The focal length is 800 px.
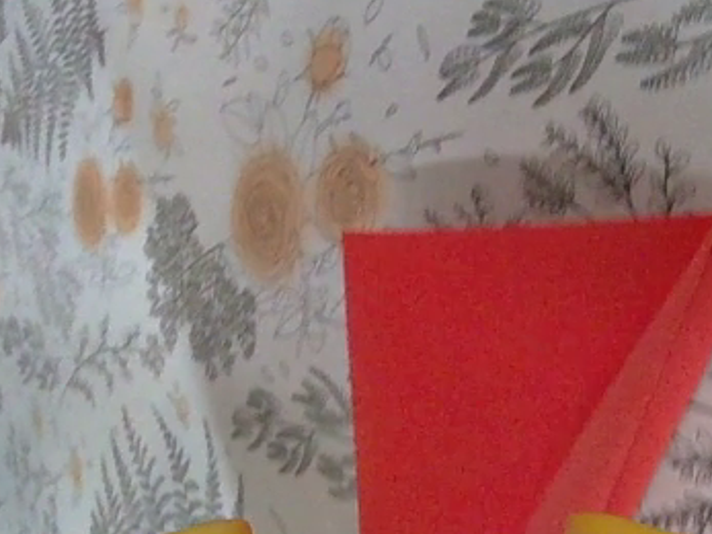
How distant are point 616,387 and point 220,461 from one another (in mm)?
173

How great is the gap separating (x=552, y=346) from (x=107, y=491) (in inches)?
10.71

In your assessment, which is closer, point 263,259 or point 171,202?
point 263,259

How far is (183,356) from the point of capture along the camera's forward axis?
0.300 m

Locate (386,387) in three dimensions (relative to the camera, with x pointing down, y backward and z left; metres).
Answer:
(0.028, -0.186, -0.007)

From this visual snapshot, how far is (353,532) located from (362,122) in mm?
113

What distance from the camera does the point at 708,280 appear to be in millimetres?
135

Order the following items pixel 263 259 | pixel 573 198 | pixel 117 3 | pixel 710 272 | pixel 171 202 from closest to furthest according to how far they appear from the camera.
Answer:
pixel 710 272 → pixel 573 198 → pixel 263 259 → pixel 171 202 → pixel 117 3

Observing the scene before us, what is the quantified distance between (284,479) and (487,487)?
0.318ft

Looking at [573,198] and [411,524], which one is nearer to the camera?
[573,198]

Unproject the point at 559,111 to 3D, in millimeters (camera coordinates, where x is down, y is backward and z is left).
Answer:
(-32, -162, -42)

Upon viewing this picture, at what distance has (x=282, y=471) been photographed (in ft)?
0.825

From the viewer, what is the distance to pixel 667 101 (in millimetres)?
143

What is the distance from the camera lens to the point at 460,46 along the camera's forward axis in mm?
183

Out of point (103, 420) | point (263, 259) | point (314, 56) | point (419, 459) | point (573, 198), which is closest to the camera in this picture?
point (573, 198)

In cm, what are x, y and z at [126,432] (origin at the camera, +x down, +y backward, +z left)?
(7.0, -34.5, 9.7)

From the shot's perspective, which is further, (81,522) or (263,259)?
(81,522)

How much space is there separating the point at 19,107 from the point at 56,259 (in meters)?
0.096

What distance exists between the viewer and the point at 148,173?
0.317 m

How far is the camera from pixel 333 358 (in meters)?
0.227

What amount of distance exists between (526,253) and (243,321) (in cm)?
13.2

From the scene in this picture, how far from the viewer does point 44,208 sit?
0.415m

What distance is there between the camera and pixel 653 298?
13.9cm
